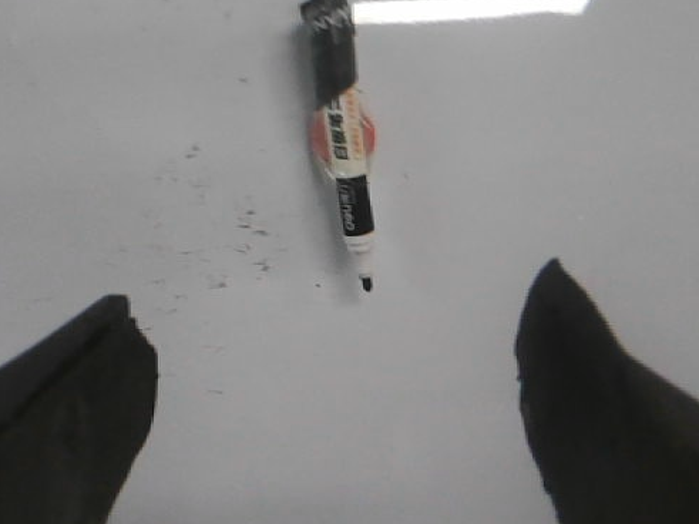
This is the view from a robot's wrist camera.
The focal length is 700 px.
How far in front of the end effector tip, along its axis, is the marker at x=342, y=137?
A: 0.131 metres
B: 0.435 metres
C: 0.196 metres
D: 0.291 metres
C
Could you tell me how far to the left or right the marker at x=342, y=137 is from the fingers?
0.005 metres to the right
